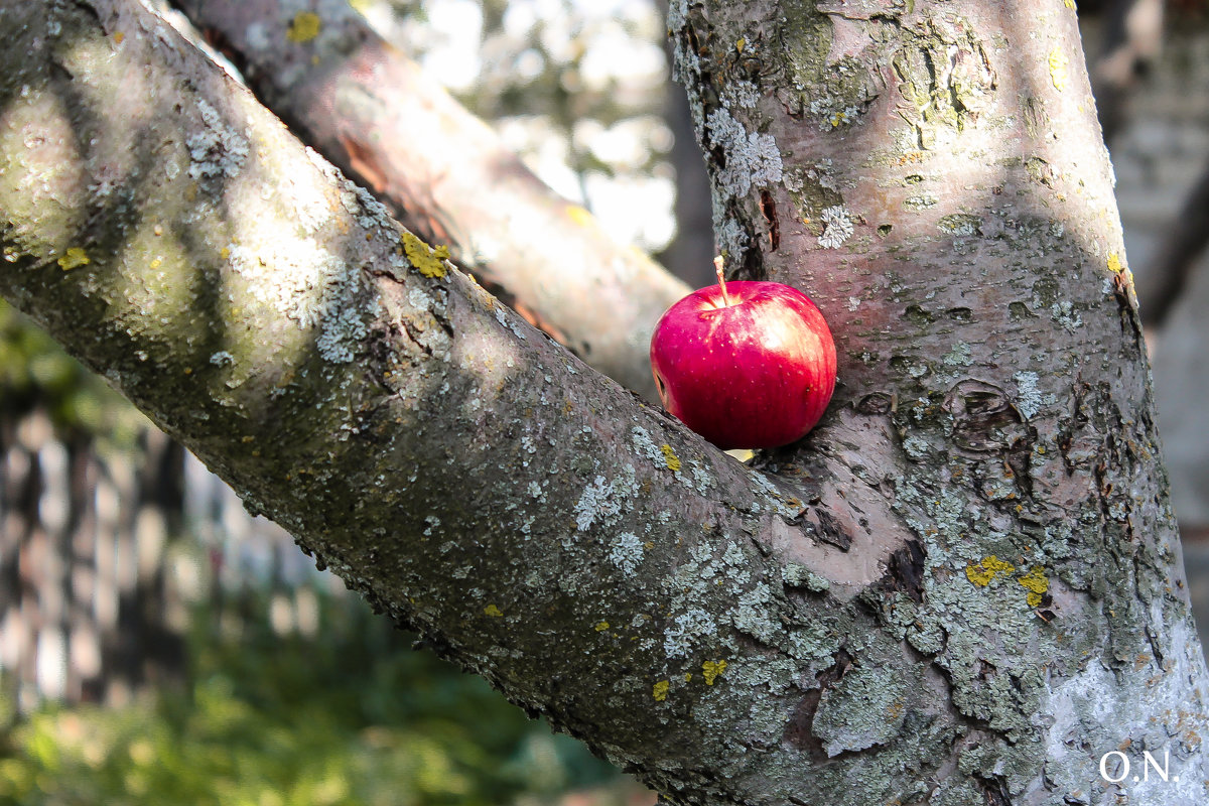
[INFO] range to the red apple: 17.7 inches
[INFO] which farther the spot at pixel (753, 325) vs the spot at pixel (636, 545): The spot at pixel (753, 325)
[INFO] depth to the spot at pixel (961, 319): 17.1 inches
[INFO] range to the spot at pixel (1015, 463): 16.8 inches
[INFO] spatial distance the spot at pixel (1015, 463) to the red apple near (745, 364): 4.0 inches
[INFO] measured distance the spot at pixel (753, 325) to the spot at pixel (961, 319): 2.9 inches
